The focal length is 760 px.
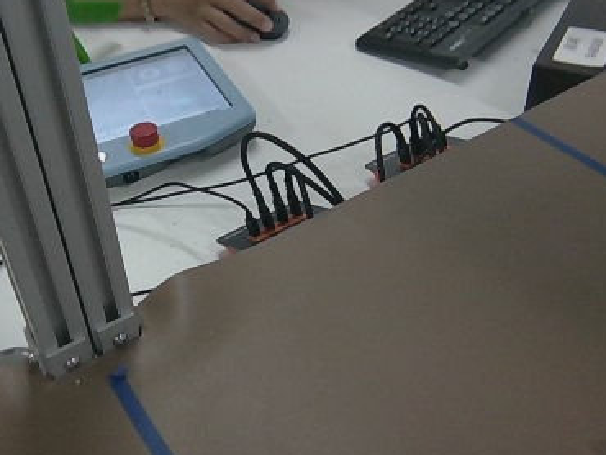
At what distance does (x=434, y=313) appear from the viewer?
50.0 centimetres

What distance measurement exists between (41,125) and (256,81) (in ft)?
1.923

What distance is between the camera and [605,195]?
0.585m

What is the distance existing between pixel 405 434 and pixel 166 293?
18.0 cm

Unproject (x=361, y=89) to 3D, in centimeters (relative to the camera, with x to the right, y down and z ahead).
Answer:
(6.8, -16.3, 90.4)

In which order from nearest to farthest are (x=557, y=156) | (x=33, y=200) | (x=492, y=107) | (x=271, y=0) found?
(x=33, y=200)
(x=557, y=156)
(x=492, y=107)
(x=271, y=0)

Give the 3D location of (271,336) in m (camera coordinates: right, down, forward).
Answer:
(-0.021, 0.069, 0.485)

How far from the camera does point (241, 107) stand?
0.815 m

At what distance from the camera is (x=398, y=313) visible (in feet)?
1.639

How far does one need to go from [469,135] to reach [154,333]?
46.2 centimetres

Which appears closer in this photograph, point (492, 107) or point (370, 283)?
point (370, 283)

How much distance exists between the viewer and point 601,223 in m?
0.562

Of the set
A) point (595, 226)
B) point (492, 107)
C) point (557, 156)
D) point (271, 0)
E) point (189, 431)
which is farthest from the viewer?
point (271, 0)

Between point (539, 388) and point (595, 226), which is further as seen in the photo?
point (595, 226)

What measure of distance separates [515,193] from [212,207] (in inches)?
11.51

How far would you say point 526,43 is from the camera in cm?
97.5

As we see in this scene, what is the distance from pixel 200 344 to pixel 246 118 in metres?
0.374

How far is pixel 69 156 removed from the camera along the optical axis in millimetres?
383

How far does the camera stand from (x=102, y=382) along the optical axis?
1.497 feet

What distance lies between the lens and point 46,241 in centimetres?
39.7

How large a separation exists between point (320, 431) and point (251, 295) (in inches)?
4.41

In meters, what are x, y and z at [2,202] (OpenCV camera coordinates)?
(-0.150, -0.013, 0.367)

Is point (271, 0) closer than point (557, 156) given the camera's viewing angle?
No
